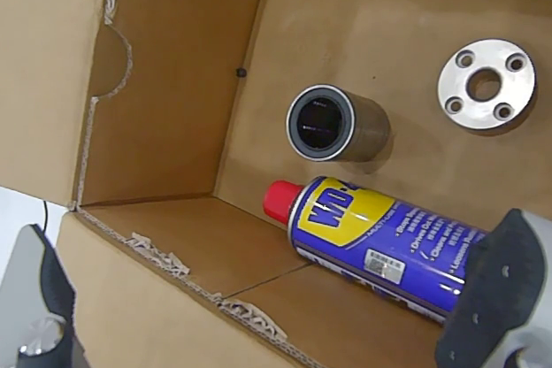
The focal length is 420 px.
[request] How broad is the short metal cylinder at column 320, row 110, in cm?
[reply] Close to 4.7 cm.
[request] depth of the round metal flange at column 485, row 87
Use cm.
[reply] That's 28.5 cm.
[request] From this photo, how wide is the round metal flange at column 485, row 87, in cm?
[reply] Close to 5.9 cm.
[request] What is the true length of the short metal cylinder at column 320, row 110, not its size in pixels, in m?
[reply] Probably 0.079 m.
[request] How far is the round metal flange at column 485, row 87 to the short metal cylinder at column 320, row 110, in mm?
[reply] Best guess: 114 mm.
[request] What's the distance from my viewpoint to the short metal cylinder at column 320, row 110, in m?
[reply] I'd say 0.302 m.
